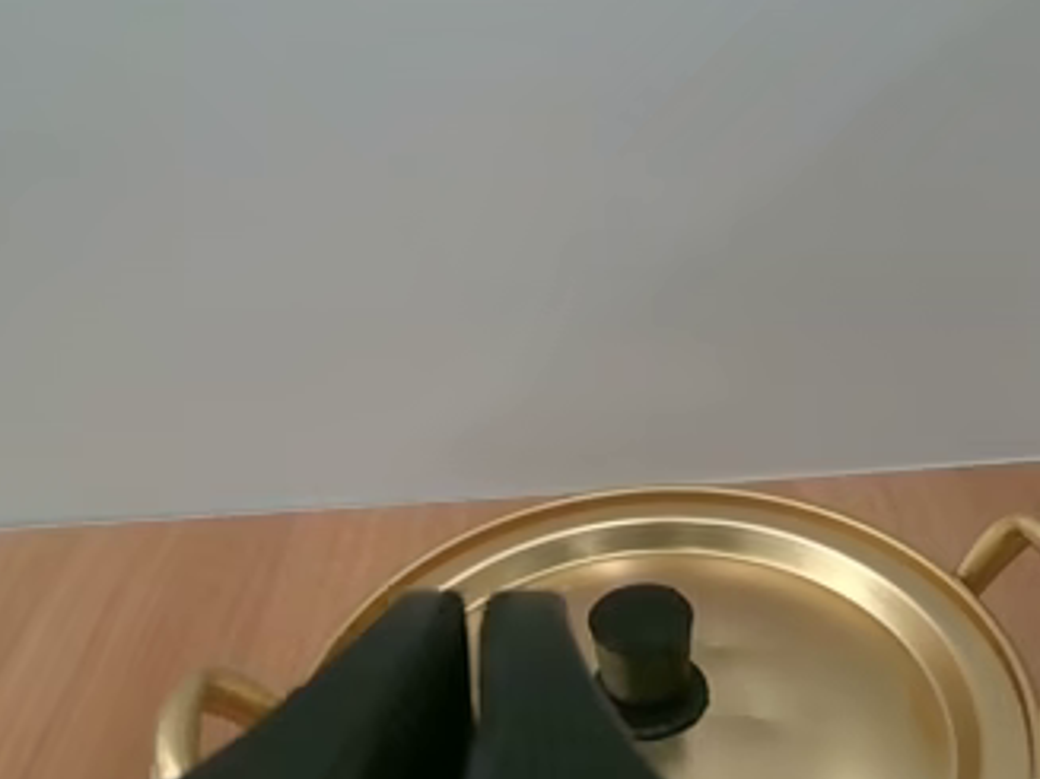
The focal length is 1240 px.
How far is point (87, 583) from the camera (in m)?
0.446
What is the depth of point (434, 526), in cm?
46.4
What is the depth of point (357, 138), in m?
0.408
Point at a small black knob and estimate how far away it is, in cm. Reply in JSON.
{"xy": [650, 682], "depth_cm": 26.9}
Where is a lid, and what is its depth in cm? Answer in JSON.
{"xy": [806, 678], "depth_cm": 28.5}
